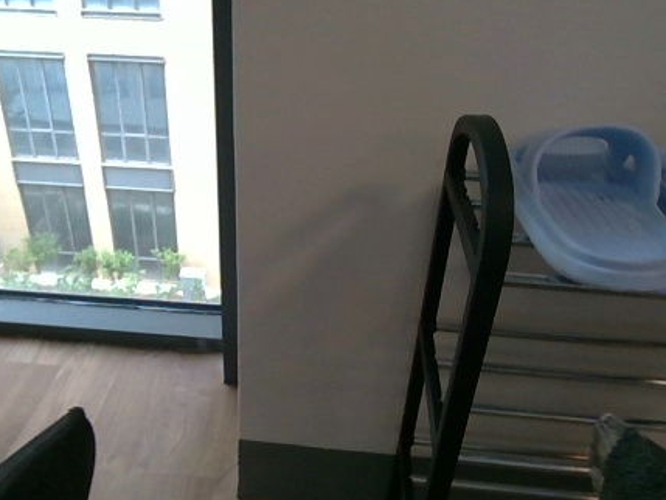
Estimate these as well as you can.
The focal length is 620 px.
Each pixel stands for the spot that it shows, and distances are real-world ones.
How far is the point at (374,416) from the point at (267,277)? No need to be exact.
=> 22 cm
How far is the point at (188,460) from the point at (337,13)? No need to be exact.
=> 62 cm
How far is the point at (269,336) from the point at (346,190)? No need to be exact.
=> 19 cm
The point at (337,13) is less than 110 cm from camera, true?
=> yes
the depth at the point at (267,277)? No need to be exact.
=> 59 cm
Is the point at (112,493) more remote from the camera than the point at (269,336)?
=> yes
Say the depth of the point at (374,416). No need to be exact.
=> 69 cm
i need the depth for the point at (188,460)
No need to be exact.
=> 83 cm
